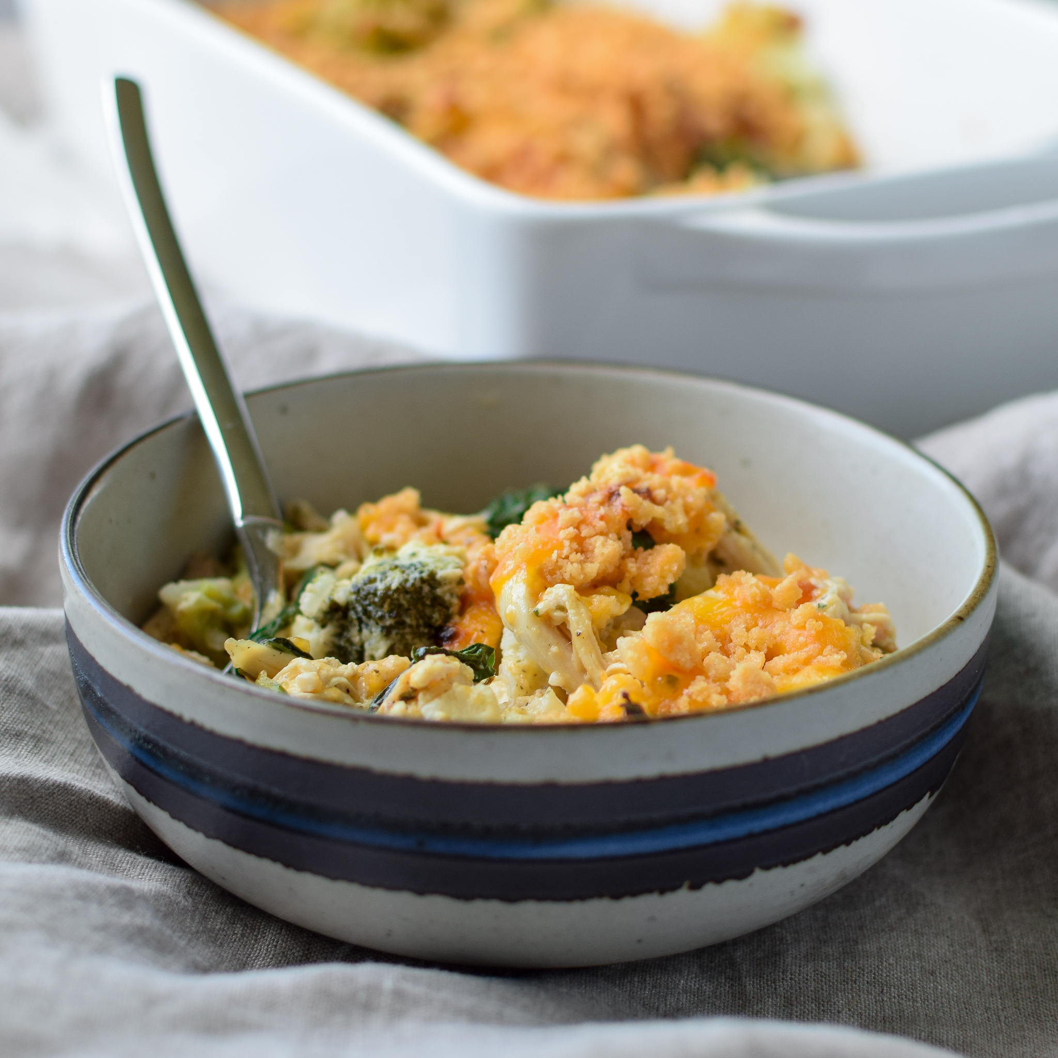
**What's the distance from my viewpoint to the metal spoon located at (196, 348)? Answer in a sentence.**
The depth of the metal spoon located at (196, 348) is 0.383 meters.

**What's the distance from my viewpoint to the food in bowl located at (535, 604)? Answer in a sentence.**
The depth of the food in bowl located at (535, 604) is 0.322 meters.

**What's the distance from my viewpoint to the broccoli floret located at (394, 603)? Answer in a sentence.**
The depth of the broccoli floret located at (394, 603) is 0.337 meters.

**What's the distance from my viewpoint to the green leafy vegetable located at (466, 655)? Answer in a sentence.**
The depth of the green leafy vegetable located at (466, 655) is 0.328 meters.

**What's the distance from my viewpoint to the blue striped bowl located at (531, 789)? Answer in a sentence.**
The depth of the blue striped bowl located at (531, 789) is 0.276 meters.

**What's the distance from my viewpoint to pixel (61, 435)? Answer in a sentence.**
The depth of pixel (61, 435) is 0.463 meters.

